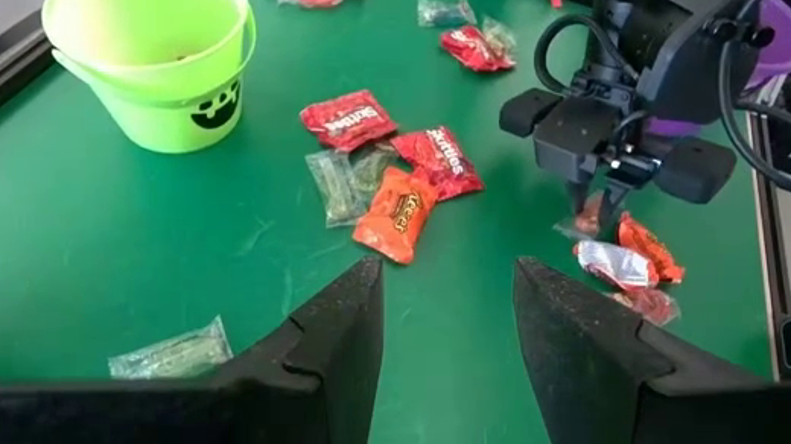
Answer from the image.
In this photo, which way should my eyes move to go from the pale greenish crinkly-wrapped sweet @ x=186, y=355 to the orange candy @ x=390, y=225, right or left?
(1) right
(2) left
1
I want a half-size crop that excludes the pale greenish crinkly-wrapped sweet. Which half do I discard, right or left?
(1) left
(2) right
1
